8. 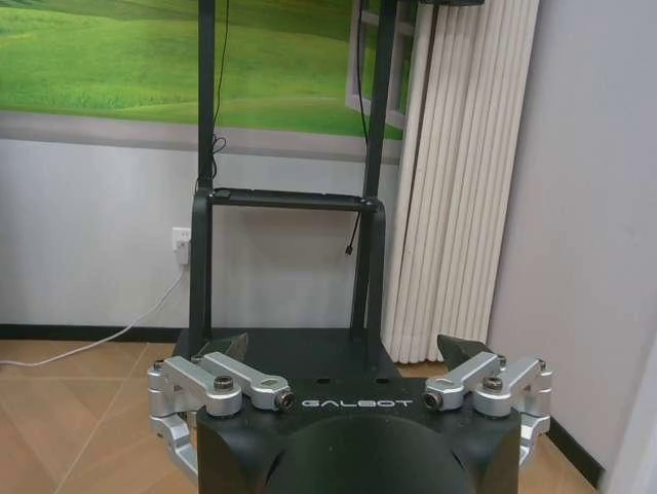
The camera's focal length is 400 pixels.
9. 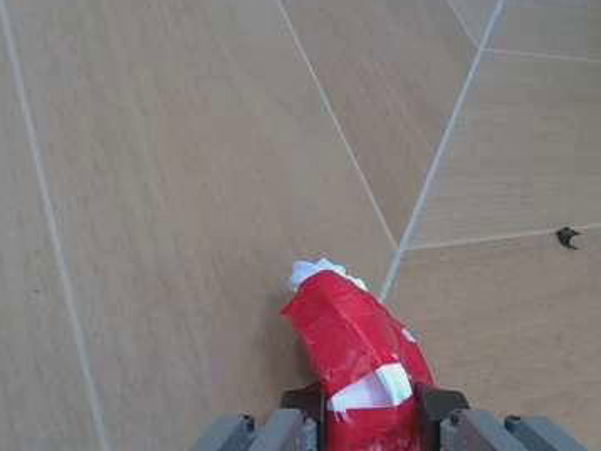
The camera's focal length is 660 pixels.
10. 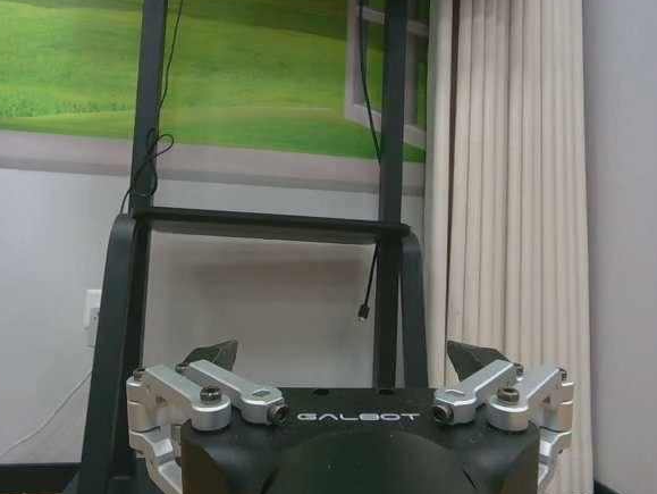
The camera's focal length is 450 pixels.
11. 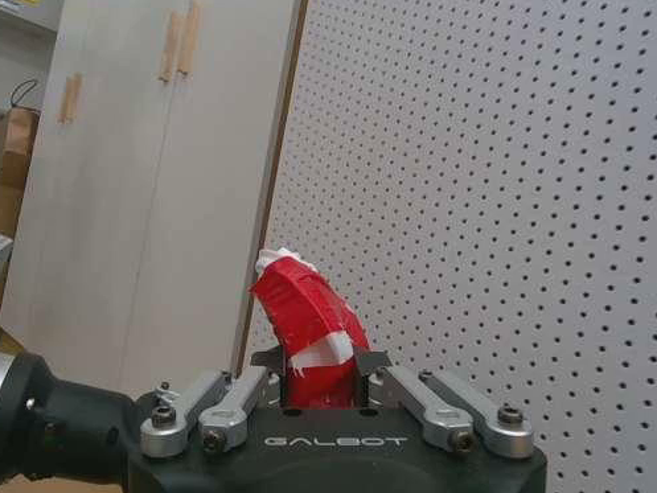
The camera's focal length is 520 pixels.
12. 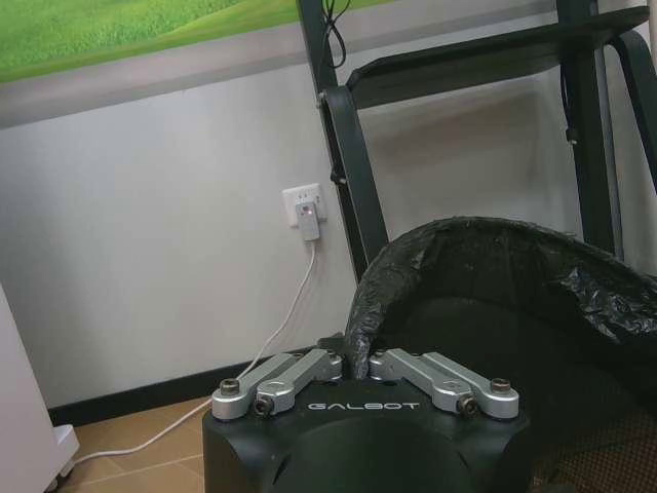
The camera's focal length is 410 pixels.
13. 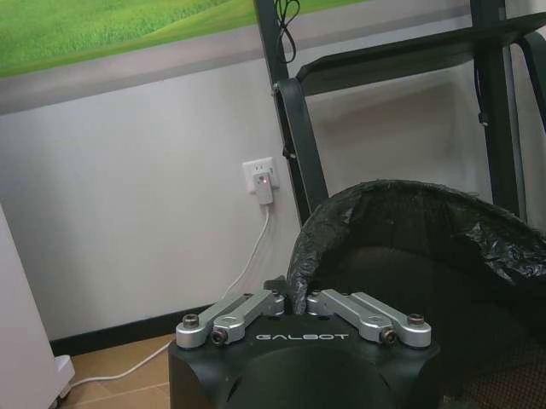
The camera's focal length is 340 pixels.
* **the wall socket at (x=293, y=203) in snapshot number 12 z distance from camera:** 3.0 feet
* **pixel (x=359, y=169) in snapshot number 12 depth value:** 2.1 feet
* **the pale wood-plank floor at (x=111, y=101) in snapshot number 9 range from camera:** 0.9 feet
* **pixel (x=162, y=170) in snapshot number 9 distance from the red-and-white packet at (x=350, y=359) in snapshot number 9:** 0.4 feet
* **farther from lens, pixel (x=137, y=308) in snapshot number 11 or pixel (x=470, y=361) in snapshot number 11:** pixel (x=137, y=308) in snapshot number 11
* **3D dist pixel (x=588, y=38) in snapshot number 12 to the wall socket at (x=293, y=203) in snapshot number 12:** 2.0 feet
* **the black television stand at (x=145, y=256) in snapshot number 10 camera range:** 2.8 feet
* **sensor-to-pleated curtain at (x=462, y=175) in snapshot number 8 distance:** 4.2 feet
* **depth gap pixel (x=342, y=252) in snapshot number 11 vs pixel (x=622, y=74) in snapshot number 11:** 0.6 feet
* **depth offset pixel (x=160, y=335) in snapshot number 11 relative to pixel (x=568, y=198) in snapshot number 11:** 1.2 feet
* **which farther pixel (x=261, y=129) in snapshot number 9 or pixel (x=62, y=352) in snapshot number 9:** pixel (x=261, y=129) in snapshot number 9
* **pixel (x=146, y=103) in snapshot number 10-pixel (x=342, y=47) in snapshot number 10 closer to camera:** pixel (x=146, y=103) in snapshot number 10
